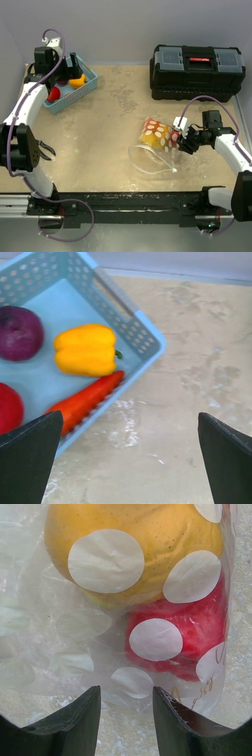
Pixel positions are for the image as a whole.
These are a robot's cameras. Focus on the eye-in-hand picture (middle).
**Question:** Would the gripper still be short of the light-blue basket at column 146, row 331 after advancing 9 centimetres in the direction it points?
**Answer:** Yes.

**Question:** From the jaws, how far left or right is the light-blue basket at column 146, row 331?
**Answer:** Right 1.5 centimetres.

